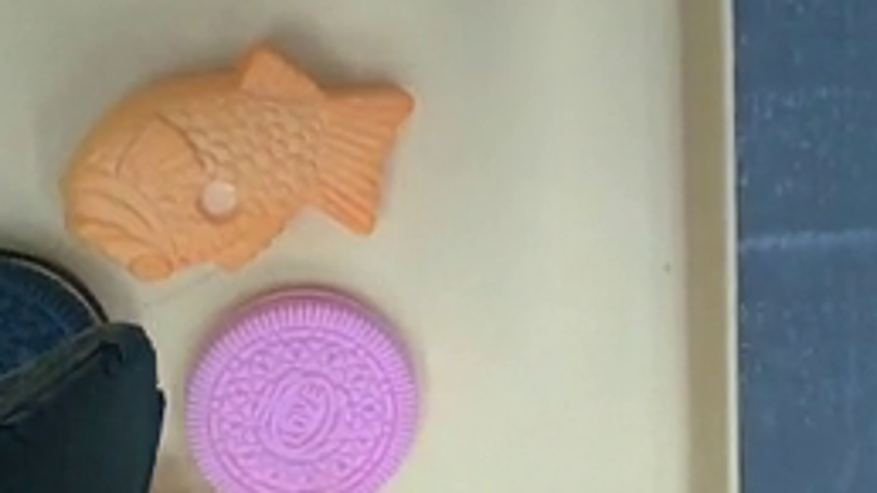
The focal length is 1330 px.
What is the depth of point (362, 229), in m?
0.250
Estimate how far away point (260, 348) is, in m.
0.251
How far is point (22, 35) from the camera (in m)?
0.237
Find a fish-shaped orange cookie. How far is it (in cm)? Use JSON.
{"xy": [195, 171], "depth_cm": 23.1}
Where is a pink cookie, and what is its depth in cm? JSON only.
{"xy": [300, 399], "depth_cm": 25.4}
